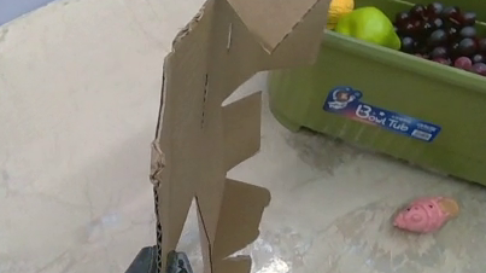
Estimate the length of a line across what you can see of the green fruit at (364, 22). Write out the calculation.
Real size ≈ 6.5 cm
Edge pixels: (343, 16), (394, 31)
Apparent size = sqrt((394 - 343)^2 + (31 - 16)^2) = 53 px
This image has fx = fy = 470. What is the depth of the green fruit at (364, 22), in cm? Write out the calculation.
Distance from the camera = focal length * real size / apparent size = 470 * 6.5 / 53 = 57.6 cm
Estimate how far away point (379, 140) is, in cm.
53.1
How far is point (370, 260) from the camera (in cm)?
49.5
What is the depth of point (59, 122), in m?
0.576
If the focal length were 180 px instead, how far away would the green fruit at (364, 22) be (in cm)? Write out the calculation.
Distance from the camera = focal length * real size / apparent size = 180 * 6.5 / 53 = 22.1 cm
